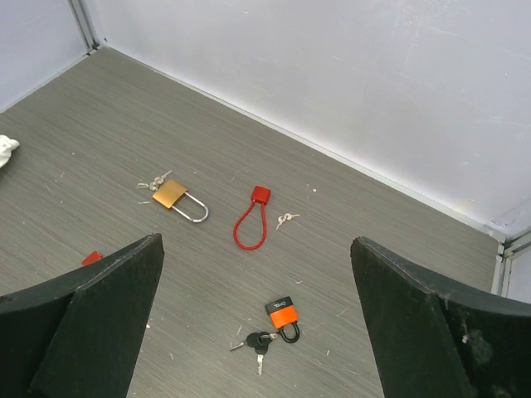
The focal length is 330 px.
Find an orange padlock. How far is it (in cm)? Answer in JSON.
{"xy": [280, 310], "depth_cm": 54.8}
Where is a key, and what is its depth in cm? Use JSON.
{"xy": [260, 350], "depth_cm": 52.8}
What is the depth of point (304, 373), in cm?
52.1
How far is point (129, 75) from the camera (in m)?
0.847
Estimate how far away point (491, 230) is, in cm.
70.5
